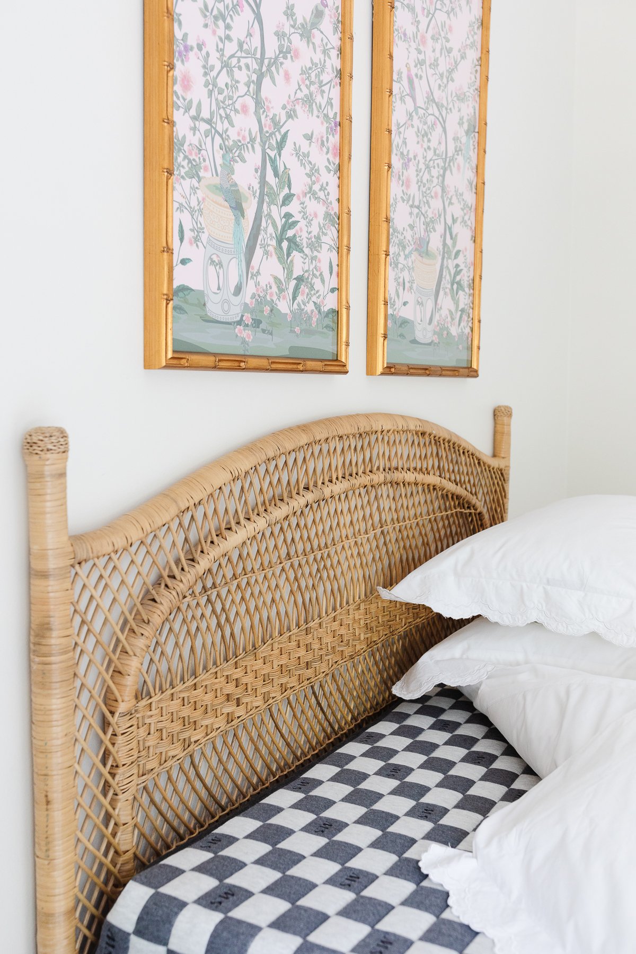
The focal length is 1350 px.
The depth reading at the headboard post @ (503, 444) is 450 cm.
